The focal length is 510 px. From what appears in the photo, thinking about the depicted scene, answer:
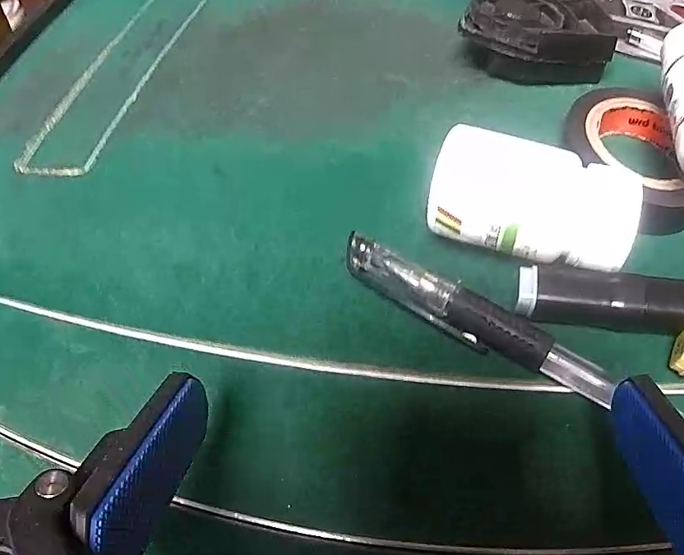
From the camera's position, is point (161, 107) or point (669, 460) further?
point (161, 107)

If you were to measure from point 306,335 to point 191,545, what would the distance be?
67 mm

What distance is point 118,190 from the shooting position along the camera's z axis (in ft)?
0.59

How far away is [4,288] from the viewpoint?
0.528 ft

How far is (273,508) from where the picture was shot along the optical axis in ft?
0.38

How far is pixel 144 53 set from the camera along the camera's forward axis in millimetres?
231

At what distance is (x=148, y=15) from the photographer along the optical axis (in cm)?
25.4

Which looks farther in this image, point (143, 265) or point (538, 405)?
point (143, 265)

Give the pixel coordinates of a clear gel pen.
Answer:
(467, 314)

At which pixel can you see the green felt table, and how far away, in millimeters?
(254, 124), 189 millimeters

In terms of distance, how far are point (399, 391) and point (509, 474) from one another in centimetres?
3.6

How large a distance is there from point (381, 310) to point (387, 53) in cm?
12.5

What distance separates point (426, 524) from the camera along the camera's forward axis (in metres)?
0.11

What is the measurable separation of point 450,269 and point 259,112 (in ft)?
0.34

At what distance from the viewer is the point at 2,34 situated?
73.4cm

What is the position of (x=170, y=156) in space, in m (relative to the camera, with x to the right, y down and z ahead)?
(-0.068, -0.045, 0.185)

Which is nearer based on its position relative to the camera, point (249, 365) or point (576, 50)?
point (249, 365)

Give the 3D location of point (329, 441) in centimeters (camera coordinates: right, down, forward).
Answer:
(-0.4, 4.2, 12.4)

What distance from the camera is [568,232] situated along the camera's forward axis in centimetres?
12.0
